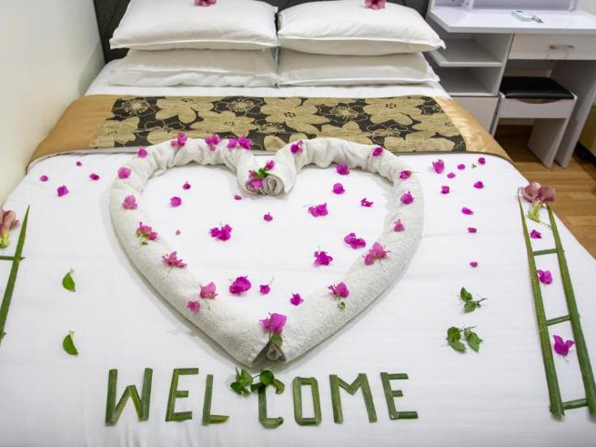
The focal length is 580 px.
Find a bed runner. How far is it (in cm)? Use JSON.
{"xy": [270, 124], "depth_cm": 208.2}
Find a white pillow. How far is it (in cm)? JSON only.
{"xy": [196, 67], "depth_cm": 239.1}
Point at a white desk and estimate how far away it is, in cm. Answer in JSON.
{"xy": [521, 55], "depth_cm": 254.0}
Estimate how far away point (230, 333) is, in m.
1.332
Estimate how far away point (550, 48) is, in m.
2.523
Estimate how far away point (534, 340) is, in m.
1.358
